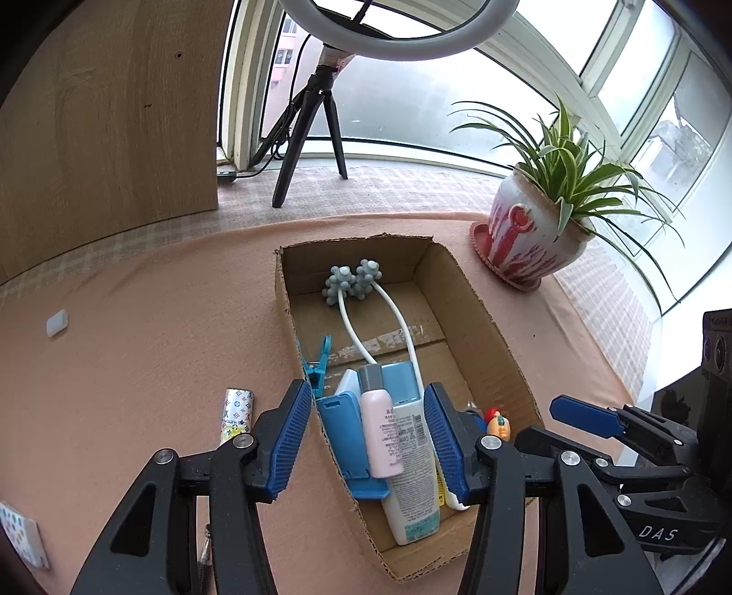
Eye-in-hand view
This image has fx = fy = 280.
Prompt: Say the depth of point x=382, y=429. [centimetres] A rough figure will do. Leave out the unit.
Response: 17

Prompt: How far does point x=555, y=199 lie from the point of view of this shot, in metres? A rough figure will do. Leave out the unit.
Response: 0.29

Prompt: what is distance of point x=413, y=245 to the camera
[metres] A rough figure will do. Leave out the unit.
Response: 0.28

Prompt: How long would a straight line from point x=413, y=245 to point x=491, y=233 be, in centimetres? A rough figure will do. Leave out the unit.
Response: 18

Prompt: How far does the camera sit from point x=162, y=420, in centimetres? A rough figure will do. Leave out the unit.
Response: 17

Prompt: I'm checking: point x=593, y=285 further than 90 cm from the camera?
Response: no

